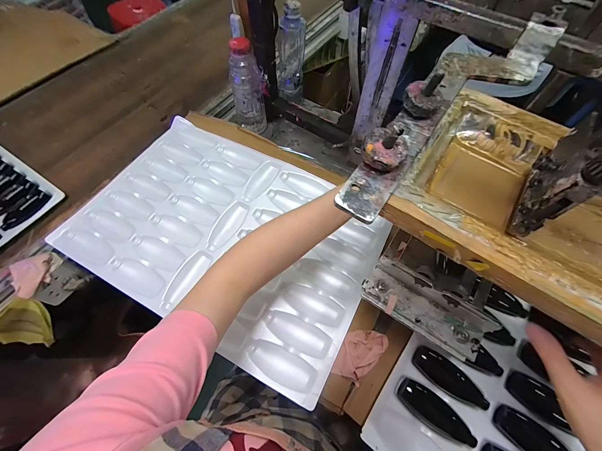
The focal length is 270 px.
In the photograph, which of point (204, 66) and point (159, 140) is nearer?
point (159, 140)

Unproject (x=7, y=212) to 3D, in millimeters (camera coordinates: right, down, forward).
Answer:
(-617, -27, 571)

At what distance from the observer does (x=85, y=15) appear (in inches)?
63.11

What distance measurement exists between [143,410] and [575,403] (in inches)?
13.19

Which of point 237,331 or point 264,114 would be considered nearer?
point 237,331

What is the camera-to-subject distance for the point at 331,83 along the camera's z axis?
4.128 feet

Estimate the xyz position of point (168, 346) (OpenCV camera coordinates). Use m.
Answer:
(-0.113, 0.103, 0.230)

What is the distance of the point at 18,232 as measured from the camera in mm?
571

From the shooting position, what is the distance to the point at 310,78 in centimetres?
122.5

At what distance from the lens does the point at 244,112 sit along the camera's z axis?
60.1 cm

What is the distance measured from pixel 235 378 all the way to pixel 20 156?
2.386 feet

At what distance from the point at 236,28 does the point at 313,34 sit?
55.6 cm

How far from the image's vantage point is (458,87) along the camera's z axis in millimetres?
251

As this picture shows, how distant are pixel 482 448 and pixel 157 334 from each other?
0.420 metres

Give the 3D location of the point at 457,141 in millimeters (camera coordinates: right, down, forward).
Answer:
(147, -78, 255)

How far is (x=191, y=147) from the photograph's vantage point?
0.604 meters

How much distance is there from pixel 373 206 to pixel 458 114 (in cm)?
14.4

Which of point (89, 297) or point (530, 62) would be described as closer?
point (530, 62)

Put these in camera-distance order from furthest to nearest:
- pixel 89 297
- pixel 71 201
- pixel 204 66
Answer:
pixel 89 297 → pixel 204 66 → pixel 71 201

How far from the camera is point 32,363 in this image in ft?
2.219

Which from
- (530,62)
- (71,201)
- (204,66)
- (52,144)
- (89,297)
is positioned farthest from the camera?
(89,297)

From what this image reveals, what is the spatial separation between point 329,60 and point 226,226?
3.413 feet

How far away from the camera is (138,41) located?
887 mm
